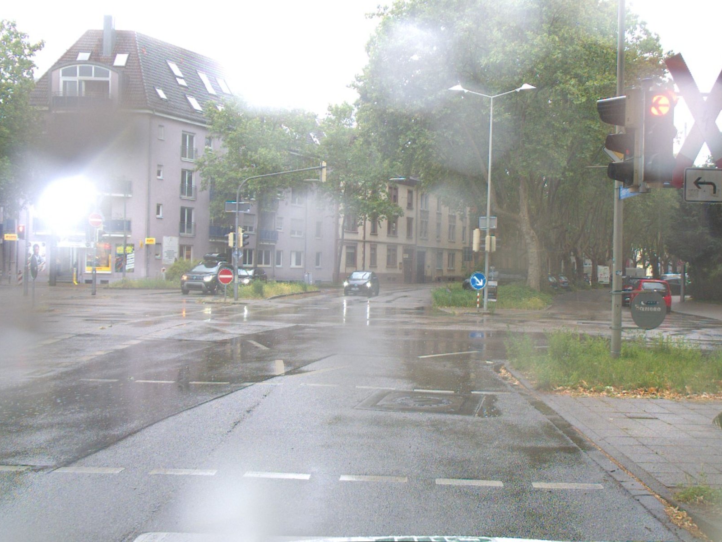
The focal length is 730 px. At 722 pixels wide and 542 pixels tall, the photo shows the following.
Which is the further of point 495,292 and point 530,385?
point 495,292

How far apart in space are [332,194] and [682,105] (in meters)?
60.1

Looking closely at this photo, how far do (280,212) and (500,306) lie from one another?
3735 centimetres

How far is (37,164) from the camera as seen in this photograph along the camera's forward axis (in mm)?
36977

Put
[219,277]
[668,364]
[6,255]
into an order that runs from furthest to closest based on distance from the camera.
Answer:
[6,255]
[219,277]
[668,364]

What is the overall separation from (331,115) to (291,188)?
37.5 ft

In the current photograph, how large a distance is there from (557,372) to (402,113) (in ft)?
83.6

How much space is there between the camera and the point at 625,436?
663 cm

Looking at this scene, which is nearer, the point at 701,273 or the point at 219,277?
the point at 219,277

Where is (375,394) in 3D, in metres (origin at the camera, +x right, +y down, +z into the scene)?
(0.18, 1.40, 8.66)

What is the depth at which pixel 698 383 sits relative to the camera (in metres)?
9.20

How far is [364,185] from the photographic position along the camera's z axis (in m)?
64.8

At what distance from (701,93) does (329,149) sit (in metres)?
58.6

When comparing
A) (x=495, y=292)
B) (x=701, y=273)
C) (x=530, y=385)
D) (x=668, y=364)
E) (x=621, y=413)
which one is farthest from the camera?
(x=701, y=273)

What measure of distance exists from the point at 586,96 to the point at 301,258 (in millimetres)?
62191

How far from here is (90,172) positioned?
177 ft

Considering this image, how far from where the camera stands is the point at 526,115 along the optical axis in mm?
36244

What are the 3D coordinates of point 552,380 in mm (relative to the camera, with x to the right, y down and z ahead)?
(2450, 1341, 9251)

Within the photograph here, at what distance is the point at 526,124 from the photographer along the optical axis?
35.9m

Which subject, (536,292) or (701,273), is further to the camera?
(701,273)

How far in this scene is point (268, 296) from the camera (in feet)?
117

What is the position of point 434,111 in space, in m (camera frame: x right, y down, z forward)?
(3.41, -7.02, 33.54)

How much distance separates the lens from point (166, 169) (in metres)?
54.8
